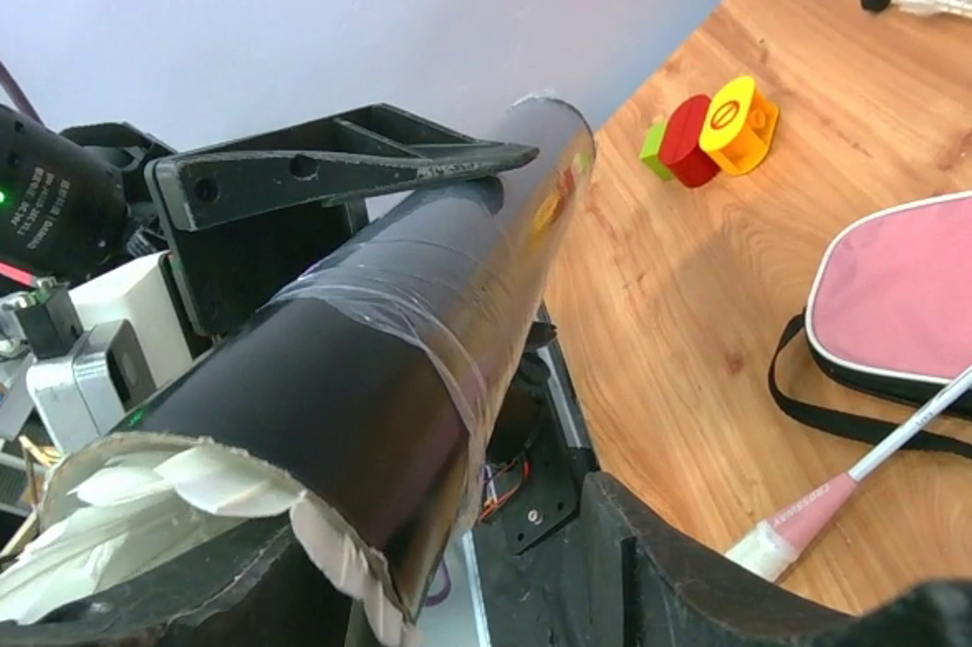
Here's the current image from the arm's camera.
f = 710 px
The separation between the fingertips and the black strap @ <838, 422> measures 29 centimetres.
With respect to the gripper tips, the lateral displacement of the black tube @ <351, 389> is 2 centimetres to the left.
